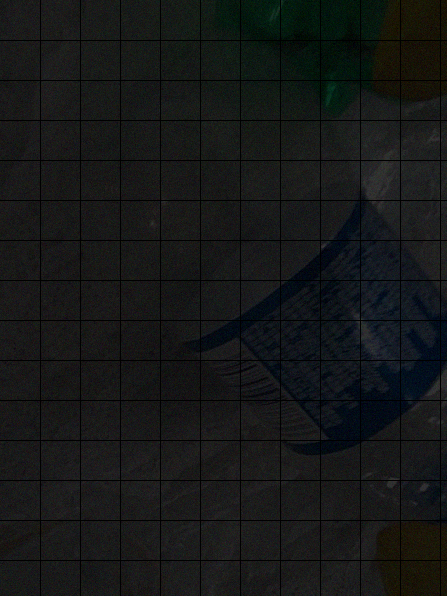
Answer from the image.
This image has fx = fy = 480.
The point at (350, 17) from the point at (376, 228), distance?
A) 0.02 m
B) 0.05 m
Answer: B
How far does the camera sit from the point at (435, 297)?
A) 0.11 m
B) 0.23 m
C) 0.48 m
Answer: A
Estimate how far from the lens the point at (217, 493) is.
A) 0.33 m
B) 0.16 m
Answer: B
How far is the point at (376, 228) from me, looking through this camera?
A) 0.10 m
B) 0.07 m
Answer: A
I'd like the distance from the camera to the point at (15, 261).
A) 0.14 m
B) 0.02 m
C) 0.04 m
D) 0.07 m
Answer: A
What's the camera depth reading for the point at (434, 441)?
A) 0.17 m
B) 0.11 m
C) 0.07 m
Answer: B
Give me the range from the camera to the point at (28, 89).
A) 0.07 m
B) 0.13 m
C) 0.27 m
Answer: B
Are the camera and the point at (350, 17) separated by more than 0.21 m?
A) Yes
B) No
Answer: B
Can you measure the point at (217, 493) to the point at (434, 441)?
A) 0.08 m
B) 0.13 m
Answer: A
